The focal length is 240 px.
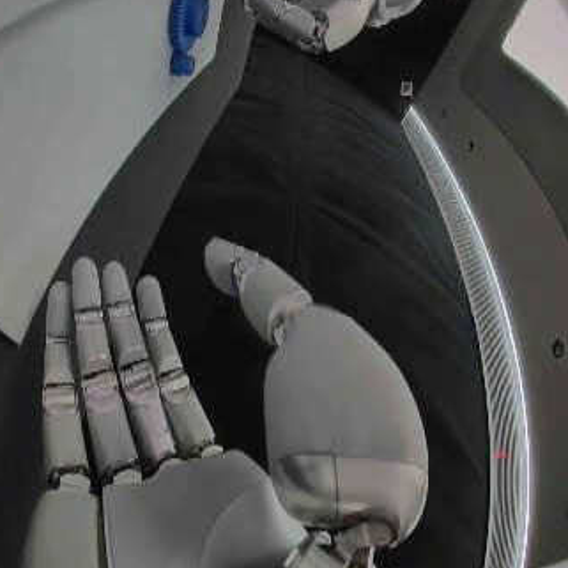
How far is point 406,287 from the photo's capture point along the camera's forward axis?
42.05 inches

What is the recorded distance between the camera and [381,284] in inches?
39.53

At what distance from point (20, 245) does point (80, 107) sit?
6.9 cm

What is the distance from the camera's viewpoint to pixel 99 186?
132 millimetres

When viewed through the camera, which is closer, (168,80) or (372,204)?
(168,80)

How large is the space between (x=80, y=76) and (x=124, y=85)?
0.050 m

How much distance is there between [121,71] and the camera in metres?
0.109

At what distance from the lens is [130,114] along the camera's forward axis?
0.141m

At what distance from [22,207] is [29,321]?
58mm

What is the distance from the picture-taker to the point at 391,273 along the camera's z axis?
1069 millimetres

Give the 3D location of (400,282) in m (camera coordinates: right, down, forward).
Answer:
(0.547, -0.016, 1.069)

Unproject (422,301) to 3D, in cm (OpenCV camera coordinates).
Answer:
(67.0, 5.3, 107.6)

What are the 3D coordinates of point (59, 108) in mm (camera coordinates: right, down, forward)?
(-103, -75, 70)

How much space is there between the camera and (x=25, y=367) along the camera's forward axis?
0.282 feet

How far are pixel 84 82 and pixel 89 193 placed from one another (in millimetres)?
64

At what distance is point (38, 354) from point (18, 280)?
0.059m

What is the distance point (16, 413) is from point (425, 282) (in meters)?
1.419

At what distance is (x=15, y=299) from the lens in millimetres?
70

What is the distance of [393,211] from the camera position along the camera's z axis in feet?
4.386
